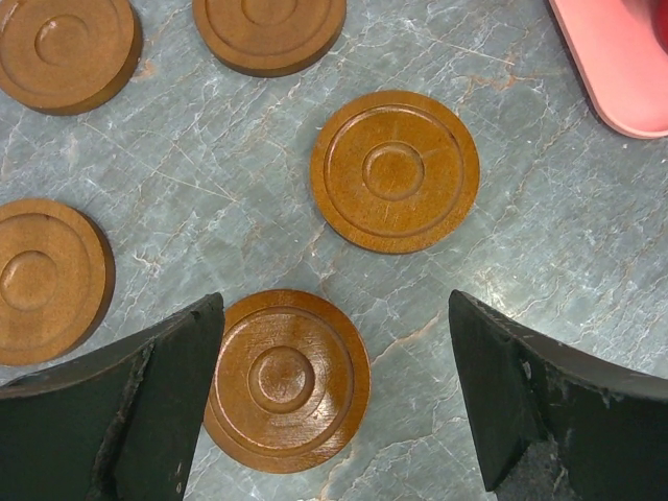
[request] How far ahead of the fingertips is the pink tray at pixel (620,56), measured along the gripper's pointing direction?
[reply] ~0.197m.
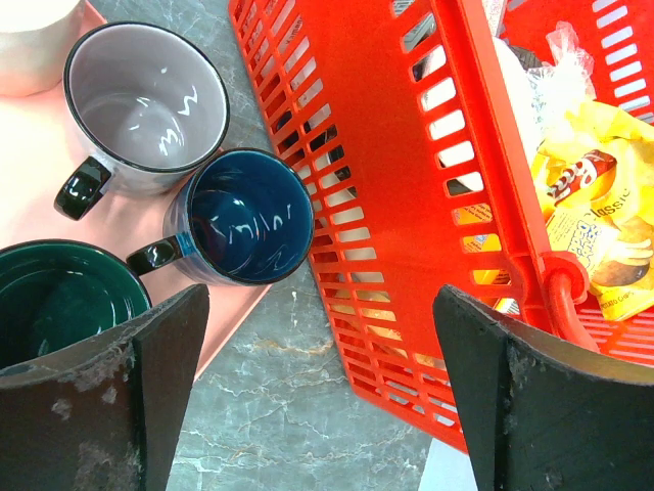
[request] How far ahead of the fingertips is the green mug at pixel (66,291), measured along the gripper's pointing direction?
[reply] ~0.060m.
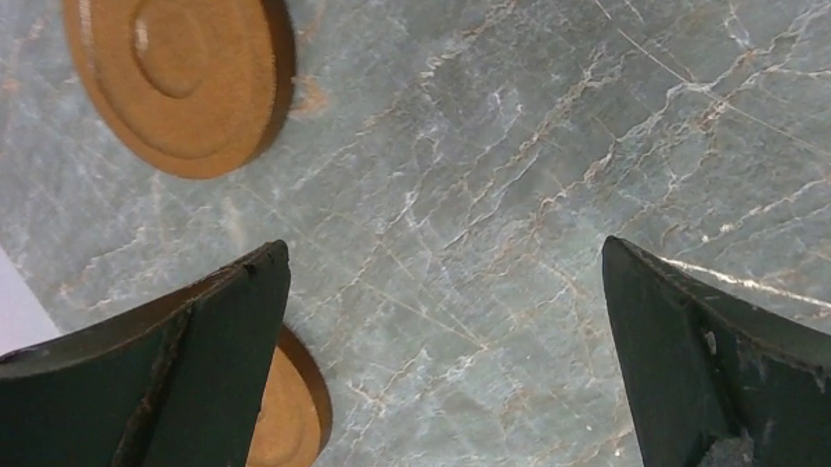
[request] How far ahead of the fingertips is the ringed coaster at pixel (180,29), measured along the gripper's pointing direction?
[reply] ~0.101m.
